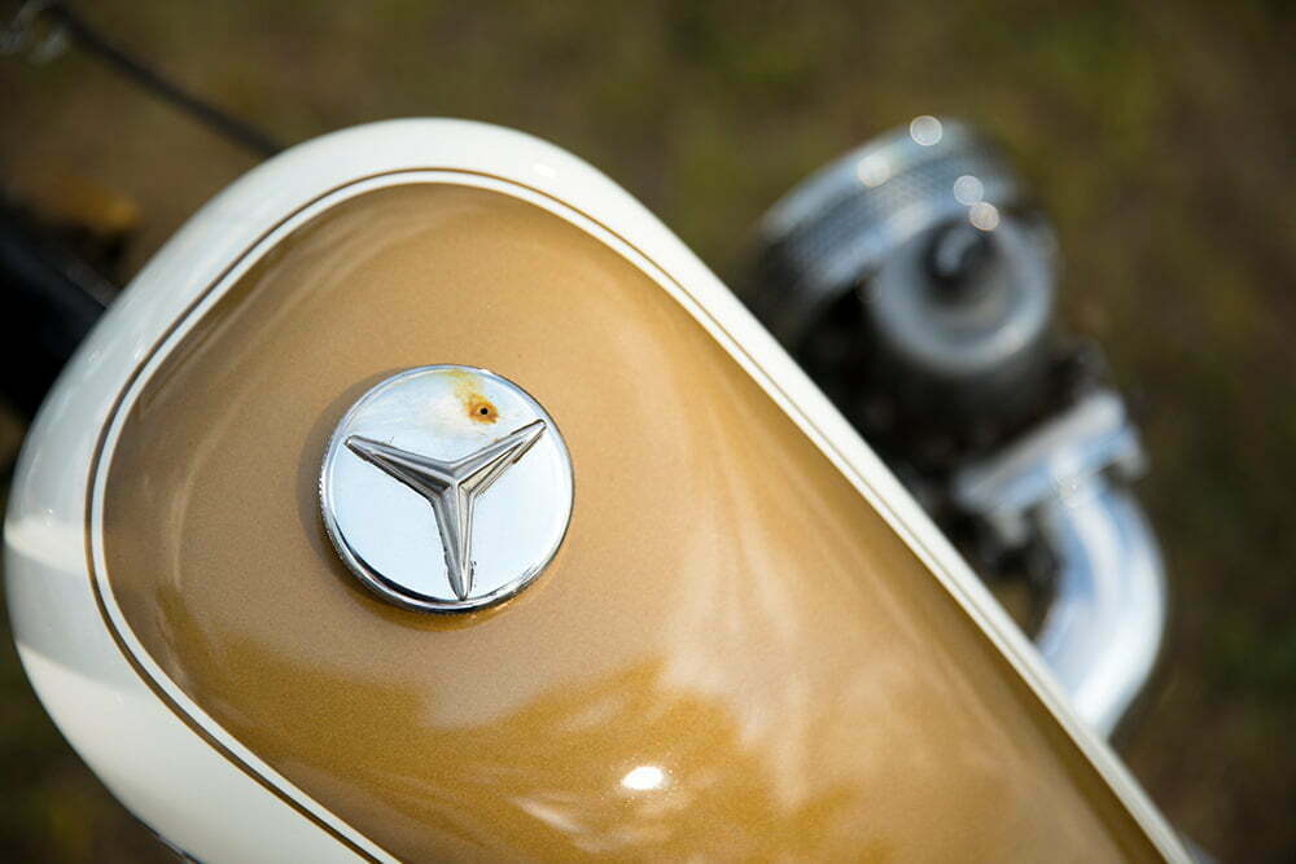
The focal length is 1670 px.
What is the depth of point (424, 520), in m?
0.419
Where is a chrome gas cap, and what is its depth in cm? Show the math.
Position in the image: (447, 487)
Endpoints: (320, 503), (572, 477)
Span in the image = √((572 − 320)² + (503 − 477)²) = 253 px
Actual span ≈ 6.4 cm
Distance = focal length × actual span ÷ span in the image = 1670 × 6.4 ÷ 253 = 42.2 cm
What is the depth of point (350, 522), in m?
0.417
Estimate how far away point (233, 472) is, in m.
0.426
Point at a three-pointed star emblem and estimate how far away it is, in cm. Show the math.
Position in the image: (452, 487)
Endpoints: (351, 435), (473, 503)
Span in the image = √((473 − 351)² + (503 − 435)²) = 140 px
Actual span ≈ 3.5 cm
Distance = focal length × actual span ÷ span in the image = 1670 × 3.5 ÷ 140 = 41.8 cm
